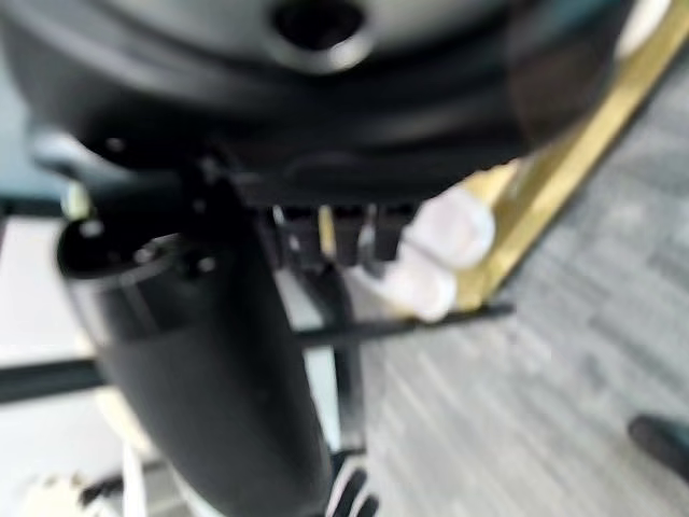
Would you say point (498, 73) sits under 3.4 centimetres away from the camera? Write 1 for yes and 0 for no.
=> 0
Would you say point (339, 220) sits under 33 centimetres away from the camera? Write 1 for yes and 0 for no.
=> 1
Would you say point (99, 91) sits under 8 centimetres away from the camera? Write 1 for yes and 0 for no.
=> 1
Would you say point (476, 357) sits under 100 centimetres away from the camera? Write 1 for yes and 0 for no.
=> 1
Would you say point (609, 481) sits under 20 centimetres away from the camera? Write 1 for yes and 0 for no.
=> 0
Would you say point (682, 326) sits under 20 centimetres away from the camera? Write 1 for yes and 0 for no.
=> 0
